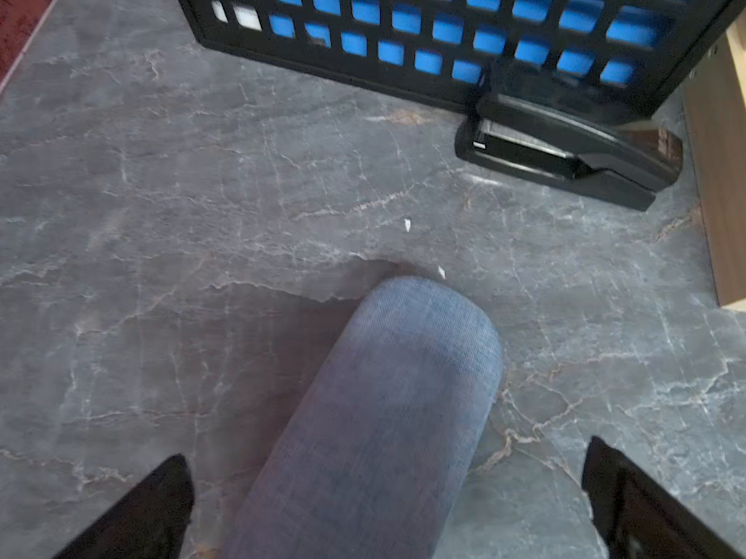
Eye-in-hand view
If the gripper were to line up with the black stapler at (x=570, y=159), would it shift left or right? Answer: Right
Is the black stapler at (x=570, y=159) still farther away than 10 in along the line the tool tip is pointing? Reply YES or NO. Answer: NO
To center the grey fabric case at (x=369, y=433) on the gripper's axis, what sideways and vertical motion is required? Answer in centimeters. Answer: 0.8 cm to the left and 2.6 cm down
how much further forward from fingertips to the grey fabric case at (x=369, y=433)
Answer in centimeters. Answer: 3.2 cm
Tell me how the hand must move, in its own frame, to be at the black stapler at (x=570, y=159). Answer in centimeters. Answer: 9.0 cm to the right, 3.0 cm up and 13.9 cm forward
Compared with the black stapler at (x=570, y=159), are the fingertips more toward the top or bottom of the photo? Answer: Bottom
